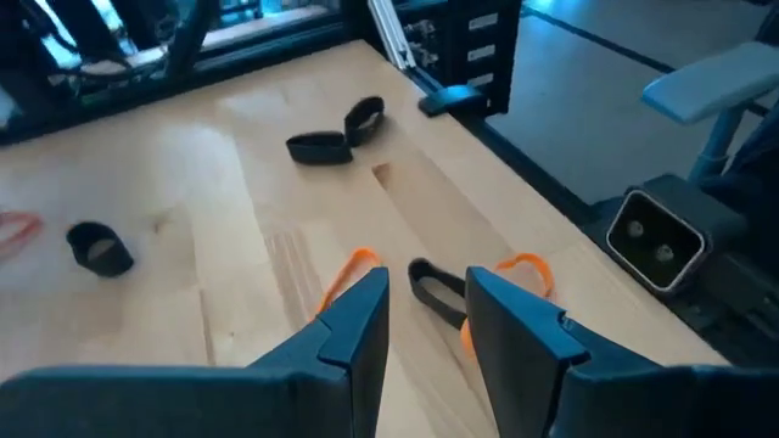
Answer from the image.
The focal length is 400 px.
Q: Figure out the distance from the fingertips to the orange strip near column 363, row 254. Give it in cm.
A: 14.8
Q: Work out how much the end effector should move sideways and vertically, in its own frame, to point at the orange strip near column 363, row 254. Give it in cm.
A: left 3.0 and down 5.1
